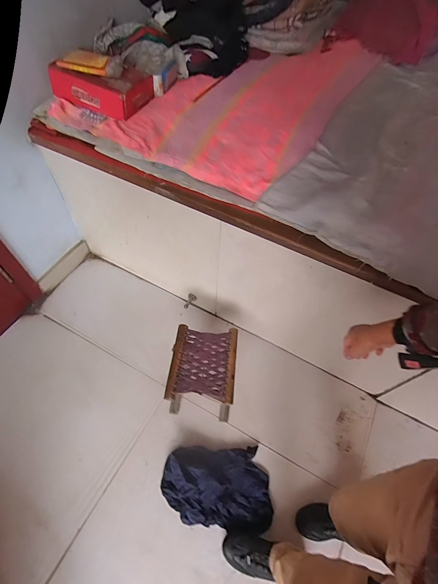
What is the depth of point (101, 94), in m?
1.088
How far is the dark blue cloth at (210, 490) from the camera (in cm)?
105.2
